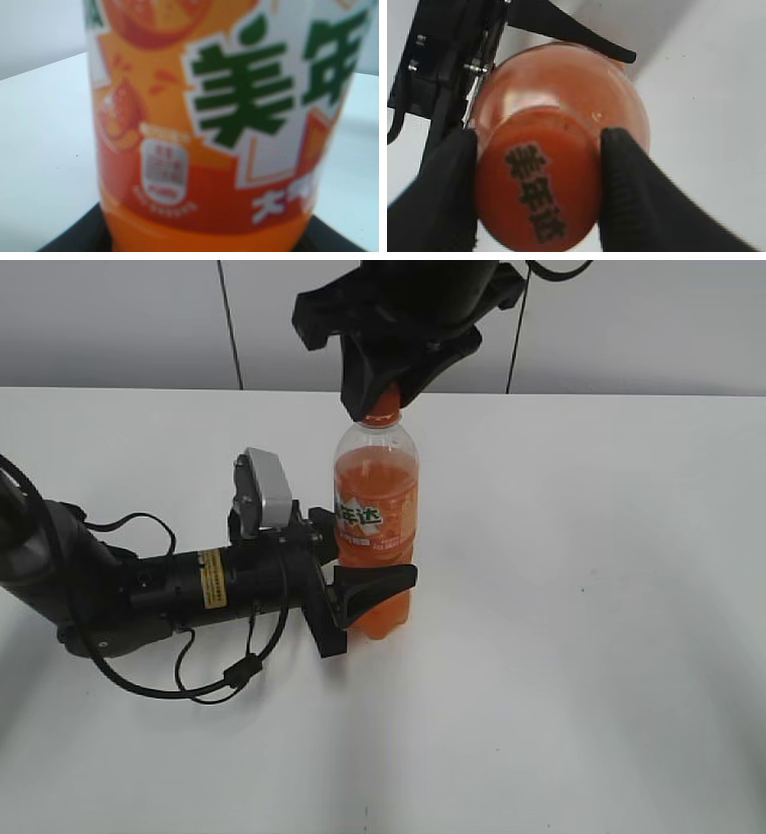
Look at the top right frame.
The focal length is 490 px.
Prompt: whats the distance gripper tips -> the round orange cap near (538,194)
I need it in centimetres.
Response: 1.6 cm

